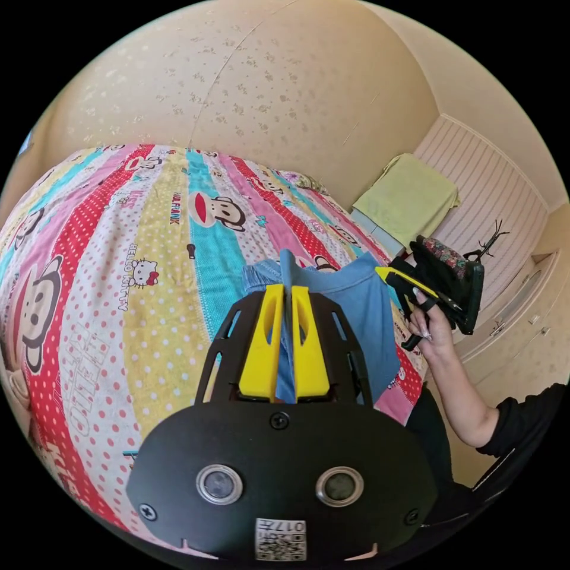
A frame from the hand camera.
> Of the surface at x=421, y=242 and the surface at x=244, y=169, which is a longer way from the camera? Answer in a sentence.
Comparing the surface at x=244, y=169 and the surface at x=421, y=242, the more distant object is the surface at x=244, y=169.
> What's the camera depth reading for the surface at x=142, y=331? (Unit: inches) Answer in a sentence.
The distance between the lens and the surface at x=142, y=331 is 7.6 inches.
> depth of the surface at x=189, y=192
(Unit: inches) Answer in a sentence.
From the lens, the surface at x=189, y=192 is about 19.4 inches away.
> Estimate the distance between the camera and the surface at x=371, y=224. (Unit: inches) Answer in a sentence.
The z-distance from the camera to the surface at x=371, y=224 is 90.8 inches.
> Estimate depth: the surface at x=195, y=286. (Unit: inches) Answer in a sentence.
Measured from the camera, the surface at x=195, y=286 is 11.6 inches away.
